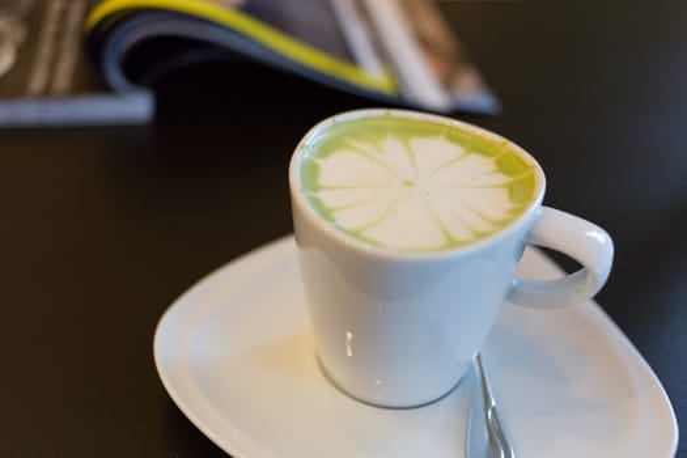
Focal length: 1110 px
what is distance of the white cup to the camera
=> 14.3 inches
How much distance separates the camera from the latte art?
=> 15.4 inches
the depth at the cup rim?
=> 13.9 inches
